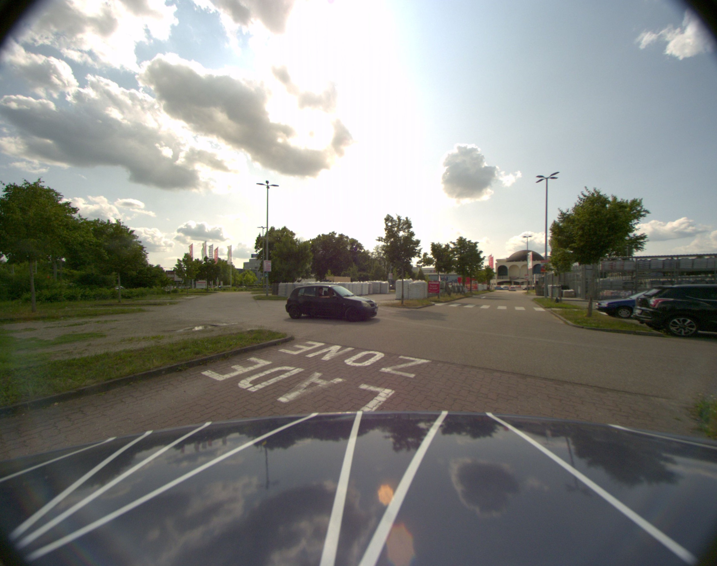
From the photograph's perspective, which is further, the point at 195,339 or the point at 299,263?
the point at 299,263

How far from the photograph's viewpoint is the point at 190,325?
30.7 ft

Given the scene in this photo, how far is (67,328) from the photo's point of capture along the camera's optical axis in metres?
8.95

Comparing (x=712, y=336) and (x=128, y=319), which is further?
(x=128, y=319)

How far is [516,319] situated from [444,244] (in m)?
11.7

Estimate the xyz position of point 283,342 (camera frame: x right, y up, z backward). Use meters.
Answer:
(-1.92, -1.43, -6.33)

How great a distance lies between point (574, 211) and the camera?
11.2 m

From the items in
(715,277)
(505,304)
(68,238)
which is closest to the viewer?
(68,238)

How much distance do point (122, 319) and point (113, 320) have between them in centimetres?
29

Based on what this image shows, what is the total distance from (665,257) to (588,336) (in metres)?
29.1

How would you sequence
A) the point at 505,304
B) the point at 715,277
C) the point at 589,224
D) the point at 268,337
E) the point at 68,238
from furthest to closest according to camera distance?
the point at 715,277 > the point at 505,304 > the point at 68,238 > the point at 589,224 > the point at 268,337

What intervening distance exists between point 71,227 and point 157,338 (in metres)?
10.0

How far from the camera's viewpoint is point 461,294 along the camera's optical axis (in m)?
31.7

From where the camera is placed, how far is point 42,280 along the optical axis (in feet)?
66.6

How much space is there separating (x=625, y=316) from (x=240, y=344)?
1620 cm

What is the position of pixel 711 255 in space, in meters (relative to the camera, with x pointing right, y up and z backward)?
(33.24, 2.86, -23.83)

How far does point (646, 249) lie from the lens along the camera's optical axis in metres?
56.5

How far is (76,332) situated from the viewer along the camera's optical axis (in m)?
8.07

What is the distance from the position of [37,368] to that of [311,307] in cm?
661

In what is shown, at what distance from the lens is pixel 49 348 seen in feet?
19.6

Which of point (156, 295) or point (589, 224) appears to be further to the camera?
point (156, 295)

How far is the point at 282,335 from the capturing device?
22.1 ft

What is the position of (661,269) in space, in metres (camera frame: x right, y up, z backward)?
(30.38, 1.60, -25.38)
